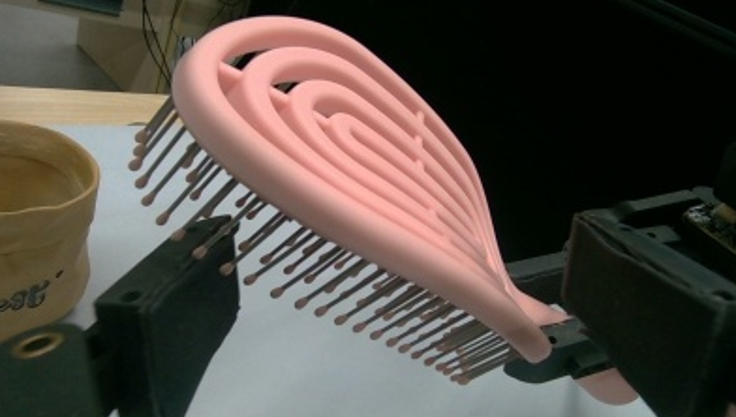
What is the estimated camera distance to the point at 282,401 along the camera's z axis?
0.716 ft

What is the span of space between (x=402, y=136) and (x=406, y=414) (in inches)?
8.52

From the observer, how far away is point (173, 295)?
3.10 inches

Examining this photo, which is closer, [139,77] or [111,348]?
[111,348]

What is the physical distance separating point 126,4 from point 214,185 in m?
1.289

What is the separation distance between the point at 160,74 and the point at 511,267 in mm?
1656

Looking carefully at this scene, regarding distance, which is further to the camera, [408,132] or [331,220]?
[408,132]

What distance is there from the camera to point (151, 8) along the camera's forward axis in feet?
4.363

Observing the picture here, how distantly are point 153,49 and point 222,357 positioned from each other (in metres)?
1.527

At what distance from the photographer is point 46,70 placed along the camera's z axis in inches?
57.76

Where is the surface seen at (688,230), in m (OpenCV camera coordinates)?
(0.136, 0.009, 0.174)

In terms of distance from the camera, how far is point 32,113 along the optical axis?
337 millimetres

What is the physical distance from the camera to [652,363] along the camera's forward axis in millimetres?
90

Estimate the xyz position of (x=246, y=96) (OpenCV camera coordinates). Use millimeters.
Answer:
(-18, -16, 59)

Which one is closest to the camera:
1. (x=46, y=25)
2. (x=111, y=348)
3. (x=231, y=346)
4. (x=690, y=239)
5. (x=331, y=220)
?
(x=331, y=220)

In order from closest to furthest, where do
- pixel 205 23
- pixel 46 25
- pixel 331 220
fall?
1. pixel 331 220
2. pixel 205 23
3. pixel 46 25

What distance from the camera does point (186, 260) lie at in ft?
0.282

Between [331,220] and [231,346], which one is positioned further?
[231,346]

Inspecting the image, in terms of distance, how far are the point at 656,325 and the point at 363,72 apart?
3.27 inches

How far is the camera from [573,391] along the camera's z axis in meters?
0.342

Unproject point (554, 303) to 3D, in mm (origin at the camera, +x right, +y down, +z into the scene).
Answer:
(76, 39, 167)

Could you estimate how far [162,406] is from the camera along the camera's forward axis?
0.258 feet

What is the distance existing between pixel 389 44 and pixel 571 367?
4.401ft
